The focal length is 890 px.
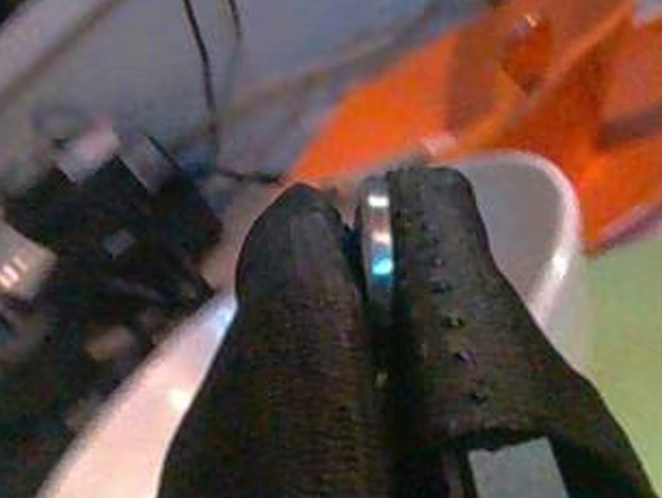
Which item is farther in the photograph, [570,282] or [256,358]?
[570,282]

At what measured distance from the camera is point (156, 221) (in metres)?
0.626

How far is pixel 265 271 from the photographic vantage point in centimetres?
8.0

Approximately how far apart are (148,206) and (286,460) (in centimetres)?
58.3

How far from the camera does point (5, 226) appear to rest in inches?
24.83

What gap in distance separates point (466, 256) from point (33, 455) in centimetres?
44.4

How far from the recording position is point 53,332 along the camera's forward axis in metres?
0.476

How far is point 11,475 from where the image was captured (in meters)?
0.475

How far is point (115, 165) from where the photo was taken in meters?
0.629

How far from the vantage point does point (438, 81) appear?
17.83 inches

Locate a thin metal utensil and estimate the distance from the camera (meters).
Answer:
[375, 241], 0.085 meters

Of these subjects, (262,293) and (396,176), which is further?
(396,176)

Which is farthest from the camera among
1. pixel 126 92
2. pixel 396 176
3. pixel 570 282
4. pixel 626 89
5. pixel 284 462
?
pixel 126 92

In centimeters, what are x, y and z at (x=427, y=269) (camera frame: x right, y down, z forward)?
(0.8, 0.2, 7.7)

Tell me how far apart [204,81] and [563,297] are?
536 millimetres

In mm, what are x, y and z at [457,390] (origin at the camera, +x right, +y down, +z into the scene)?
(9, 10, 65)

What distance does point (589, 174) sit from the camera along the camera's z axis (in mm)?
358

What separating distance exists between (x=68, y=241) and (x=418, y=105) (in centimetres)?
29.9
